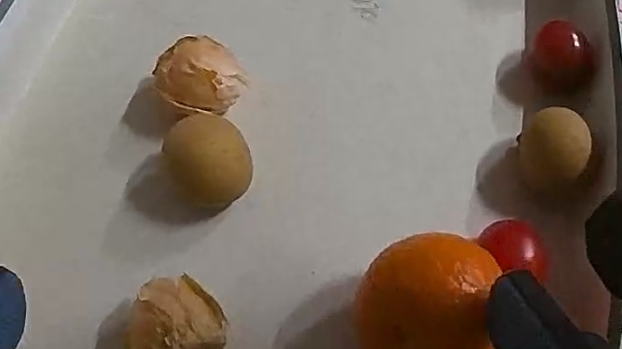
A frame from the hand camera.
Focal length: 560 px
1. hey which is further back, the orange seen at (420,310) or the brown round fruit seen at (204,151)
The brown round fruit.
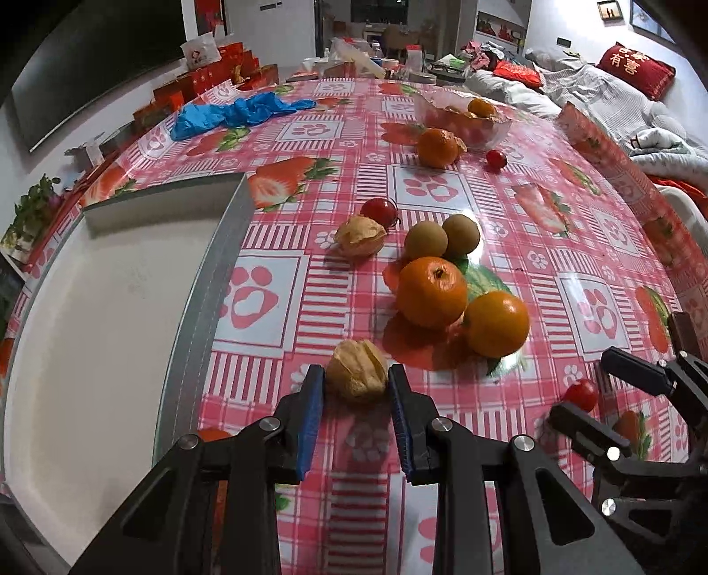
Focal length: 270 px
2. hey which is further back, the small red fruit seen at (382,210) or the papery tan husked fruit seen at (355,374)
The small red fruit.
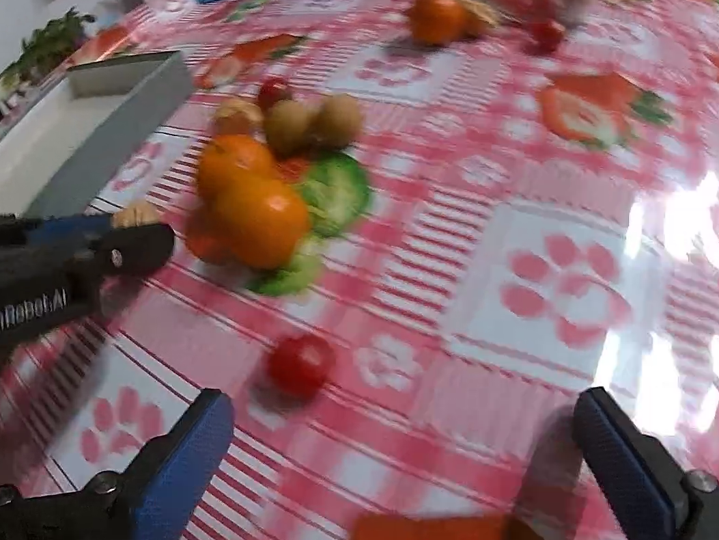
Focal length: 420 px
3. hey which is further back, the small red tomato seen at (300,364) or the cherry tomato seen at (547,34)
The cherry tomato.
